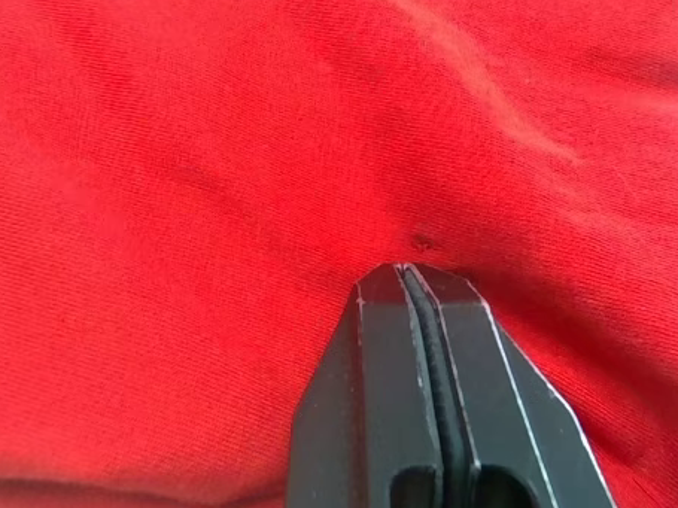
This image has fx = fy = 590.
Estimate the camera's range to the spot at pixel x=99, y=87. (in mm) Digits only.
103

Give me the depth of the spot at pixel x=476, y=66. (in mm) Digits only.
100

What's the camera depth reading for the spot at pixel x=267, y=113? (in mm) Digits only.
101

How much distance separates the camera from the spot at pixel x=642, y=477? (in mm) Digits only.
81

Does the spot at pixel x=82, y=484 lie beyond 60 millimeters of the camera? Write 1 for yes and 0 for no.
1

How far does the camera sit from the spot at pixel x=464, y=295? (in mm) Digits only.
75

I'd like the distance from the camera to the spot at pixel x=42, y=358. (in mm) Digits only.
89

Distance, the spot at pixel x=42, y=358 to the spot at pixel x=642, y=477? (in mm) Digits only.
89

